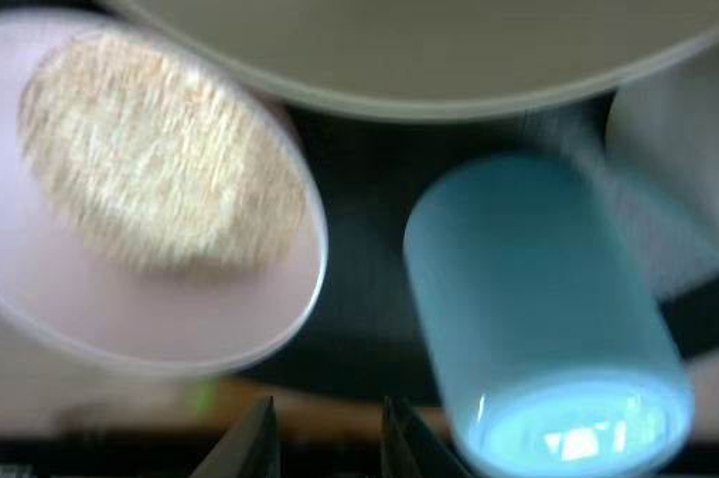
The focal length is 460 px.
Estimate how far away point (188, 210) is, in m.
0.162
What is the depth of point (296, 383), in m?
0.233
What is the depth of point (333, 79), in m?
0.102
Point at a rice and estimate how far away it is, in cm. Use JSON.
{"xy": [160, 161], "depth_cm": 15.0}
